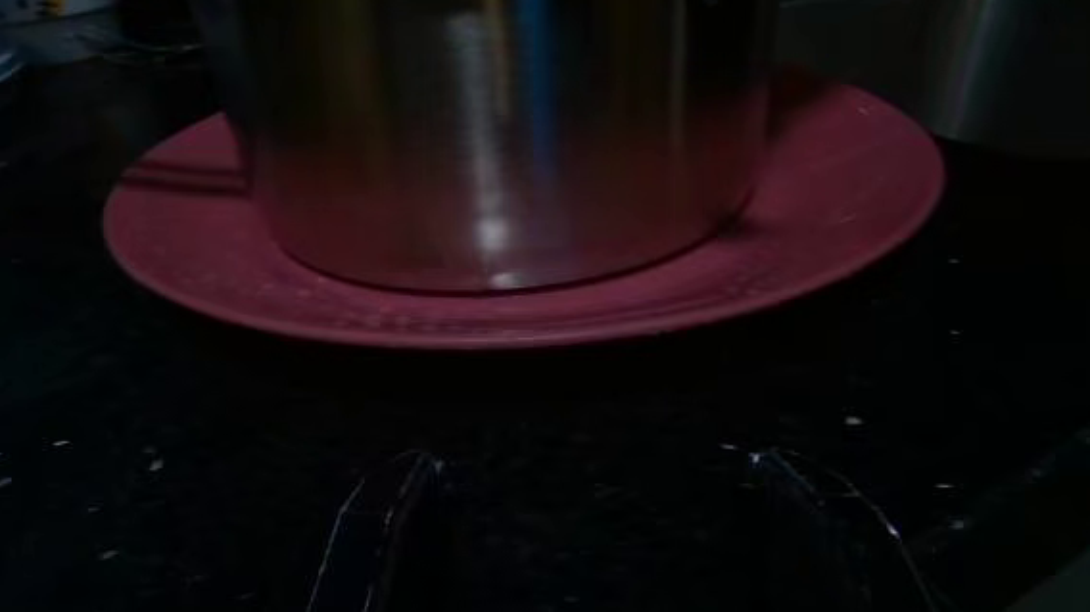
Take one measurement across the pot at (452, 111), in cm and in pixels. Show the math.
Physical size ≈ 12.8 cm
Edges: (227, 111), (764, 111)
Size in the image = 764 − 227 = 537 px
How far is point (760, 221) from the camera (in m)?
0.198
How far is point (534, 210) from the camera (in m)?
0.173
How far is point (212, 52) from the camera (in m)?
0.157
